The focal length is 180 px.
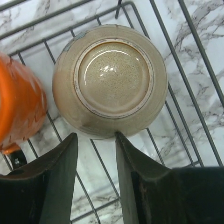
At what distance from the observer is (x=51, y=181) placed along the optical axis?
7.2 cm

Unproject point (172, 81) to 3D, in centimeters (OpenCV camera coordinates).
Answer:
(7.4, -3.7, 22.8)

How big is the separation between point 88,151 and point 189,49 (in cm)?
17.6

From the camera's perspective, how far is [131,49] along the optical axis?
13.6cm

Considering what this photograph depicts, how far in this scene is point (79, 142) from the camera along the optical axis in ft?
0.717

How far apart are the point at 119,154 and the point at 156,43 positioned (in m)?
0.161

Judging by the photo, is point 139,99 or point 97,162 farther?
point 97,162

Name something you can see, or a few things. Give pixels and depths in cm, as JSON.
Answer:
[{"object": "cream bowl", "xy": [111, 79], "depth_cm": 13.6}]

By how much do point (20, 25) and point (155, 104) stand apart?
0.179 metres

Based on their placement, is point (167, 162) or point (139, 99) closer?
point (139, 99)

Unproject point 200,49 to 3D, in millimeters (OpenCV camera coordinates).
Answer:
(110, -78, 230)

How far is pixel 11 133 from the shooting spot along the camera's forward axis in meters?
0.114

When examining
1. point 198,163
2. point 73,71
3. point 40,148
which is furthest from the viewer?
point 198,163

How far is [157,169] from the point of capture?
0.076m

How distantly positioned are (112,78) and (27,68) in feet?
0.281

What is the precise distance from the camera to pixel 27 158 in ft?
0.696

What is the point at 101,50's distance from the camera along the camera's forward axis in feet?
0.435

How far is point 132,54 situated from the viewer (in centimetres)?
13.6
